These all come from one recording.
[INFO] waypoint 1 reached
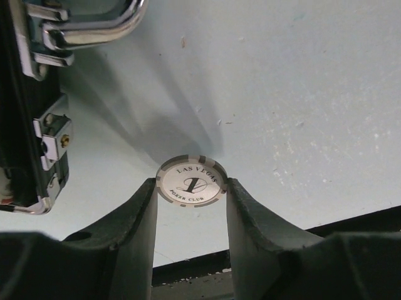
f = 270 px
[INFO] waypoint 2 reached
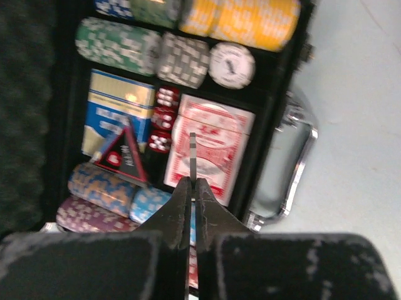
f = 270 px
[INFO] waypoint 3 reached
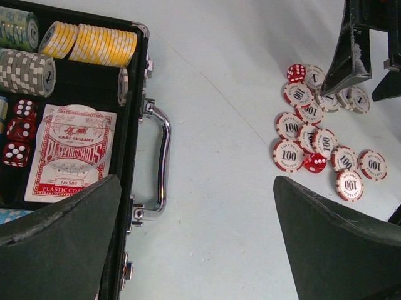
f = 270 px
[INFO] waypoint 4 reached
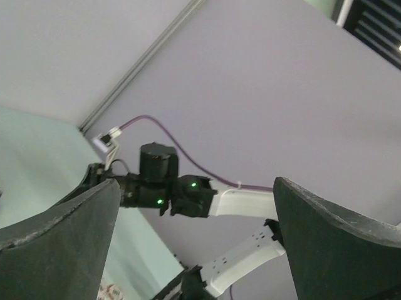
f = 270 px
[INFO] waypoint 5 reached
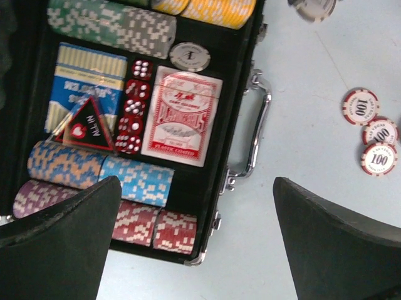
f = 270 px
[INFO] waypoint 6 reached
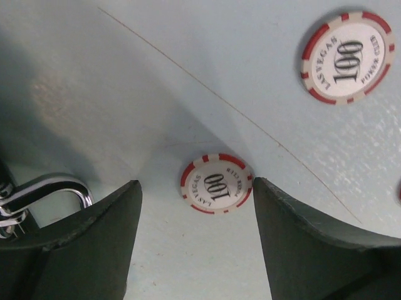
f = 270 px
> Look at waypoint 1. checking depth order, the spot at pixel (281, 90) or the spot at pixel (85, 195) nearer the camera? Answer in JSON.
{"result": "spot at pixel (281, 90)"}
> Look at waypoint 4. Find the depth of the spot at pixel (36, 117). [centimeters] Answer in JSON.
{"result_cm": 90.5}
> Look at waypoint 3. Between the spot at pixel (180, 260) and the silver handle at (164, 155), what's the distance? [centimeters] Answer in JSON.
{"result_cm": 10.5}
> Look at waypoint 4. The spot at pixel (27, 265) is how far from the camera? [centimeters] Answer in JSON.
{"result_cm": 6.8}
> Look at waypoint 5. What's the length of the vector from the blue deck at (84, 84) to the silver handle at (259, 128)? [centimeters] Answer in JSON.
{"result_cm": 18.3}
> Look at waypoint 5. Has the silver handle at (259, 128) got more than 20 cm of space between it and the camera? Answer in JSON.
{"result": true}
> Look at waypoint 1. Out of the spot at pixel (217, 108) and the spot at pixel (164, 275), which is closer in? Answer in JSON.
{"result": "spot at pixel (217, 108)"}
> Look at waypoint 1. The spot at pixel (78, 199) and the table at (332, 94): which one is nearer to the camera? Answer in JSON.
{"result": "table at (332, 94)"}
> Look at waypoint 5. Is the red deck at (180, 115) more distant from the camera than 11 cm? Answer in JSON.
{"result": true}
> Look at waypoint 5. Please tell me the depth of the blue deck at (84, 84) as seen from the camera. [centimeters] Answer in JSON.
{"result_cm": 26.3}
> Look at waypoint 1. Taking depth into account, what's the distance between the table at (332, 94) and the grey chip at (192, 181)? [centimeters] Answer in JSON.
{"result_cm": 8.2}
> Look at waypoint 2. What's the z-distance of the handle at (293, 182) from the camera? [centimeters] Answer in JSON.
{"result_cm": 24.7}
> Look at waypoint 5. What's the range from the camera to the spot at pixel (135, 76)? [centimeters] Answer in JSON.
{"result_cm": 26.6}
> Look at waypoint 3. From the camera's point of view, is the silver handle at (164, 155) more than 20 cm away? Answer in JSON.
{"result": true}
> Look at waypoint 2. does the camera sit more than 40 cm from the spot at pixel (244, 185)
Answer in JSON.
{"result": false}
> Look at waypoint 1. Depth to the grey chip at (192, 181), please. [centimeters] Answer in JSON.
{"result_cm": 14.5}
